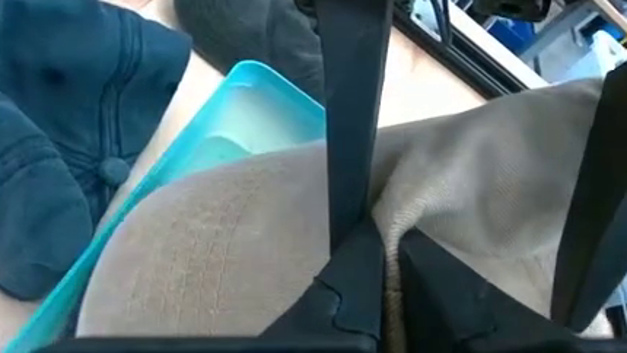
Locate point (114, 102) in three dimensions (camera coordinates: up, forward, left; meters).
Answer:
(0.045, 0.289, 0.120)

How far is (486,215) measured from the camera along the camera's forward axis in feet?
0.378

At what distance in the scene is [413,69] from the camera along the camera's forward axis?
537 millimetres

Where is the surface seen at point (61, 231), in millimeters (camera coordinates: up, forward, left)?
(-23, 204, 105)

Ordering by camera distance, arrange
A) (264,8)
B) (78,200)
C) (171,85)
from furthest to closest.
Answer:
(264,8)
(171,85)
(78,200)

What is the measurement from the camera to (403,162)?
0.378 feet

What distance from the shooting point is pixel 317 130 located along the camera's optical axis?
323 millimetres

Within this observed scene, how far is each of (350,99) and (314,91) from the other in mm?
264

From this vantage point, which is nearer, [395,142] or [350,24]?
[350,24]

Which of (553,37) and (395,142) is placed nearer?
(395,142)

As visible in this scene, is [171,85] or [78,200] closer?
[78,200]

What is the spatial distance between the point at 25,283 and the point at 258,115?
16.7cm

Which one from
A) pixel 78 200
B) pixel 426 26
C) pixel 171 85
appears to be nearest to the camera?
pixel 78 200

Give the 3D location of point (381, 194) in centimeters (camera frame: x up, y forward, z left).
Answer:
(-0.4, 11.1, -1.6)

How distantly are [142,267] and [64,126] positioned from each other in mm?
181

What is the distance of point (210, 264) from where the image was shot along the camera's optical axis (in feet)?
0.389

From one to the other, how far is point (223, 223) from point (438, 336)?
0.234 ft

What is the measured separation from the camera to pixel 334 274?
0.077 m

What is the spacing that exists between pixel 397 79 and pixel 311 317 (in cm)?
47.0

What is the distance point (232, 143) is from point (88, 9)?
0.399ft

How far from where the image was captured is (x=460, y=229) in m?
0.111

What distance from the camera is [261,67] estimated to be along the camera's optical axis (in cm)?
29.7

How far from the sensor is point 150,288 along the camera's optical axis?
4.79 inches
